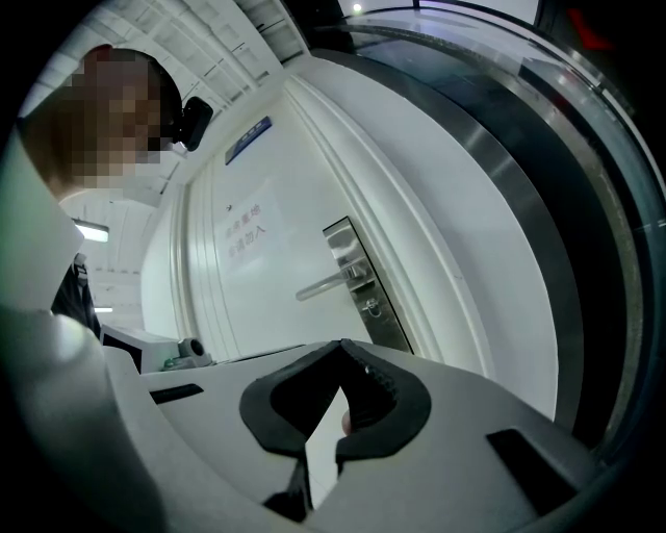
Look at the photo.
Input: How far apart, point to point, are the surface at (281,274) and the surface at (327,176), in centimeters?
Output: Somewhere around 27.5 centimeters.
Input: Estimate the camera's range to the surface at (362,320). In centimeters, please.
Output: 30.2 centimeters.
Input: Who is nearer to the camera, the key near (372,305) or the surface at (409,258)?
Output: Looks like the surface at (409,258).
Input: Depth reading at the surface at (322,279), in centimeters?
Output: Depth: 34.6 centimeters.
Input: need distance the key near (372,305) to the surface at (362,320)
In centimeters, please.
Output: Roughly 3.6 centimeters in a straight line.
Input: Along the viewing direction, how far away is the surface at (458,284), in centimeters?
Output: About 20.7 centimeters from the camera.
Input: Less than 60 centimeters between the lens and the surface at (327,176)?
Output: Yep
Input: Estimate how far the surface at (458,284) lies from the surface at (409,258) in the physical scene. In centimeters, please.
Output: It's about 8.9 centimeters.
